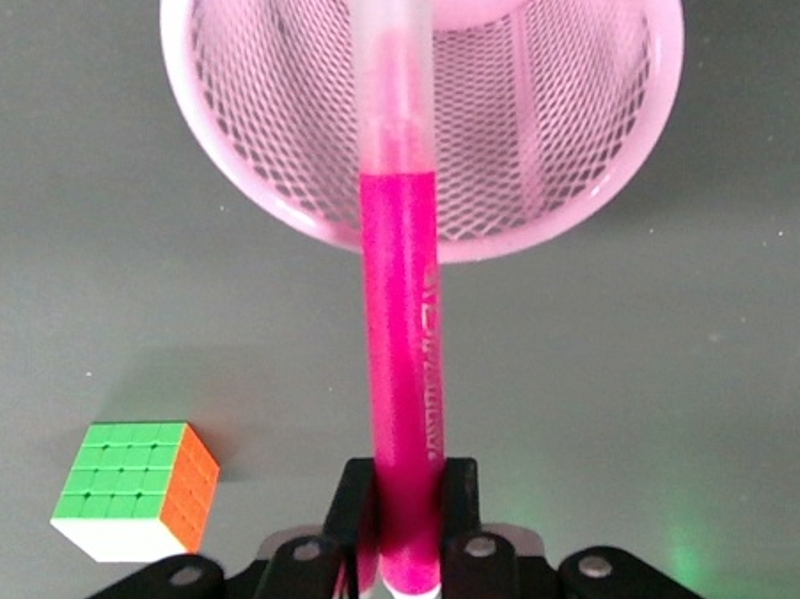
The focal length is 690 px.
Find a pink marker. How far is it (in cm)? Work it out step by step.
Location: (389, 4)
Opposite edges: (366, 293), (439, 290)
Apparent span = sqrt((439 - 366)**2 + (293 - 290)**2) = 73 px
Real span ~ 1.4 cm
Distance = focal length * real span / apparent span = 690 * 1.4 / 73 = 13.2 cm
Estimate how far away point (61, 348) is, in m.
0.348
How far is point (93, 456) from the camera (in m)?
0.387
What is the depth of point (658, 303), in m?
0.314
